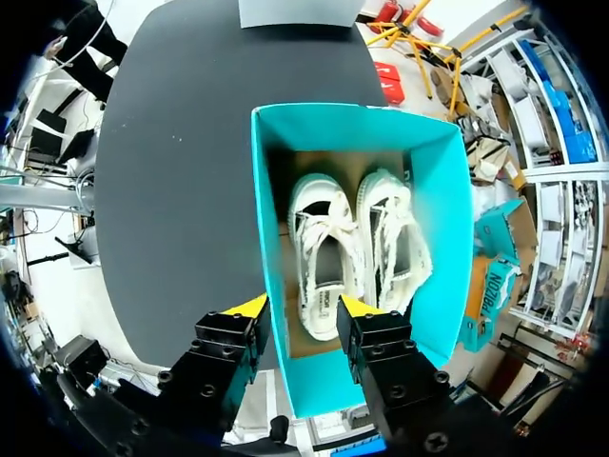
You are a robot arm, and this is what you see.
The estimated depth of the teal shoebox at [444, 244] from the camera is 26.9 cm.
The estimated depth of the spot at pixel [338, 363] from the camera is 31.0 cm.
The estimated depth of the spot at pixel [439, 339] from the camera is 26.4 cm.
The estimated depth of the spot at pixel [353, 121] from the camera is 21.5 cm.
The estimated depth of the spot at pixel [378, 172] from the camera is 30.9 cm.
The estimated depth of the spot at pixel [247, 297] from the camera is 32.4 cm.
